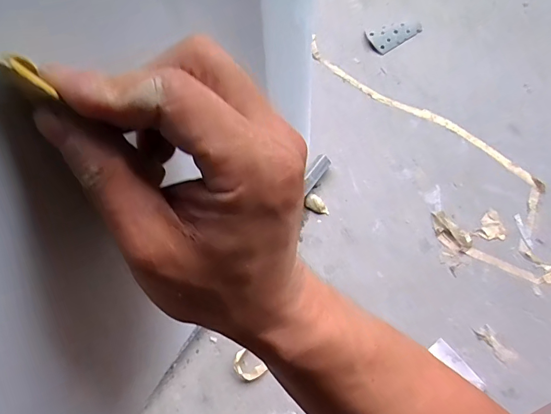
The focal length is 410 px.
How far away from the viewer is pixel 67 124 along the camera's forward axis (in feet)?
0.463

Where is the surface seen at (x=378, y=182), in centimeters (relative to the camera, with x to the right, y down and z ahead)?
(21.4, -5.0, 84.6)

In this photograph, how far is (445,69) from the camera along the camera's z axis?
38.34 inches

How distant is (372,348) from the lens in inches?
9.50

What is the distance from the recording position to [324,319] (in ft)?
0.711

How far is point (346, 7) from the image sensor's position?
101.7 cm

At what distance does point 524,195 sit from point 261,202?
0.867 metres

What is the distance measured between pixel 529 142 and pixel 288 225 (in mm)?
984

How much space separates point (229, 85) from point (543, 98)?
103.6 centimetres

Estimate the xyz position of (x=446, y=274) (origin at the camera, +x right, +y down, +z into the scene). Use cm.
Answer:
(32.5, 12.9, 77.4)

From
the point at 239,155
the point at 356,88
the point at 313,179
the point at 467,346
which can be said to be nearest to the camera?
the point at 239,155

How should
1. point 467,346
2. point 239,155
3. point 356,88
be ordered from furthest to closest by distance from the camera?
1. point 356,88
2. point 467,346
3. point 239,155

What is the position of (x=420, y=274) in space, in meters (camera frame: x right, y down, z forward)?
(0.274, 0.127, 0.770)

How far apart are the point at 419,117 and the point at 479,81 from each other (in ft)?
0.634

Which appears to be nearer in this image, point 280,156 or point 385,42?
point 280,156

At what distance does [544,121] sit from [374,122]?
0.397m

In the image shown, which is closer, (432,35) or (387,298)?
(387,298)

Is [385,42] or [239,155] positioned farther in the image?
[385,42]

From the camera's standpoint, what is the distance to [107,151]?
0.145 meters

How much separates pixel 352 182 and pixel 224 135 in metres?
0.730

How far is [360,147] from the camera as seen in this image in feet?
2.837

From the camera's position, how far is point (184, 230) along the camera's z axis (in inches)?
6.02

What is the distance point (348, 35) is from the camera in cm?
98.0
